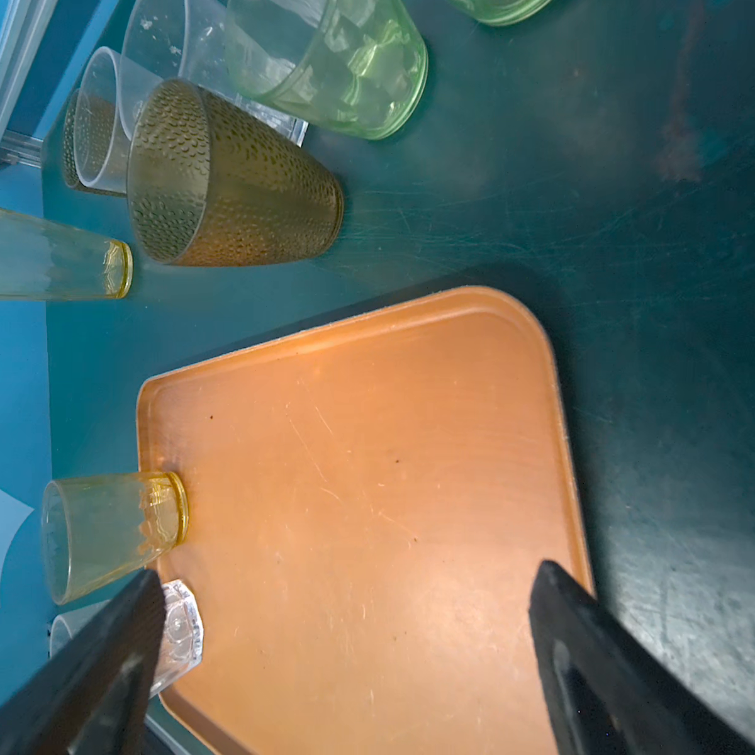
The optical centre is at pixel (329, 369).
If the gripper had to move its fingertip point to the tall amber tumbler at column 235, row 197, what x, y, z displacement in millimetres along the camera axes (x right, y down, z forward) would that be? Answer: [-43, -111, 89]
